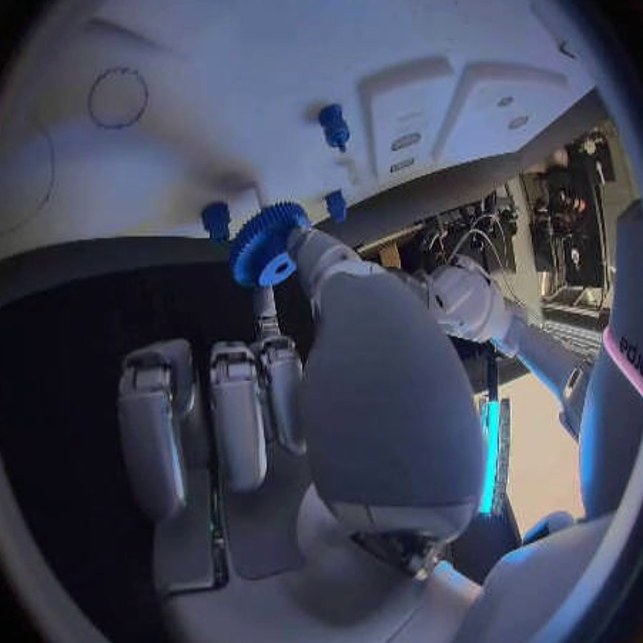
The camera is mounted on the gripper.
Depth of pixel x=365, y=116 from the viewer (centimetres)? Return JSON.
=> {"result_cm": 9.2}
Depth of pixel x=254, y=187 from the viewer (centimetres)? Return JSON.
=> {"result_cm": 13.1}
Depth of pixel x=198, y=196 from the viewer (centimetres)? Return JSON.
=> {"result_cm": 10.7}
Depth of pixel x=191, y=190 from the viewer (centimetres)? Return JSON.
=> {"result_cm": 9.7}
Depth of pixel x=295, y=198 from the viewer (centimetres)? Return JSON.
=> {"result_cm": 17.8}
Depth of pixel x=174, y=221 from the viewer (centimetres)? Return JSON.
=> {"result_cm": 11.6}
